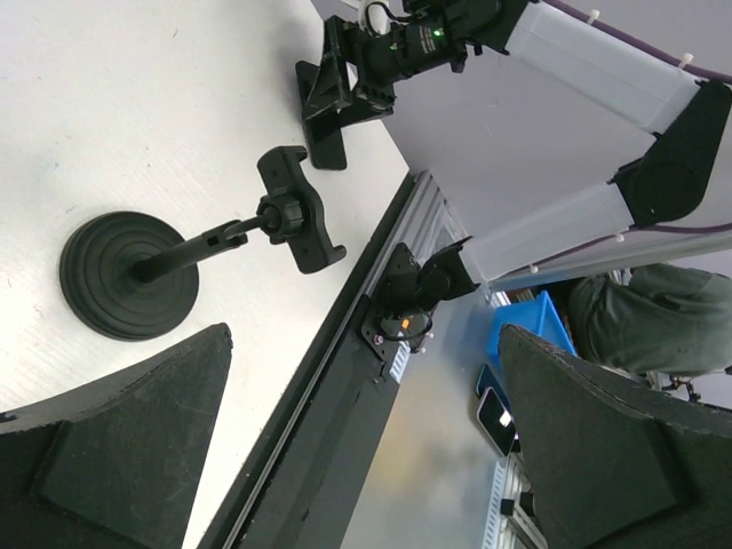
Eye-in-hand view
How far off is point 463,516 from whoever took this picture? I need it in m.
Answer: About 0.724m
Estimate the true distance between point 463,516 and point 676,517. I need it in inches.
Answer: About 29.6in
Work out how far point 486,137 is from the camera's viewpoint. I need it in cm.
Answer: About 77.8cm
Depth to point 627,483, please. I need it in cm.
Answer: About 7.4cm
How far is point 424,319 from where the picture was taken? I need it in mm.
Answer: About 715mm
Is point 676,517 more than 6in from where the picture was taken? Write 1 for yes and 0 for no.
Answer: 0
